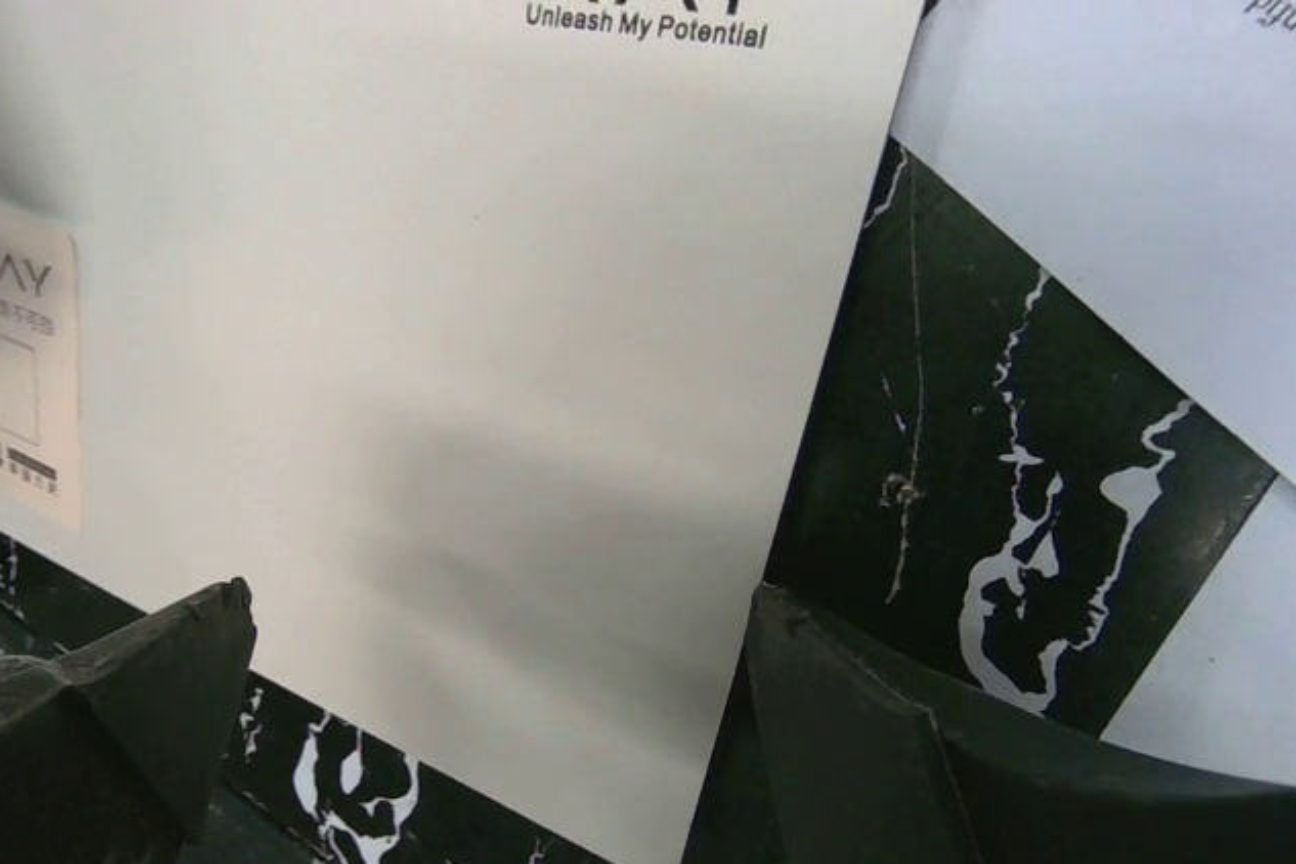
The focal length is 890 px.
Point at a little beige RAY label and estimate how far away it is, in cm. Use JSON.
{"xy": [9, 250], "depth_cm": 23.0}
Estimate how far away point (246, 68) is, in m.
0.18
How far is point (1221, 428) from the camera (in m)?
0.12
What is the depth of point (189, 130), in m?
0.19
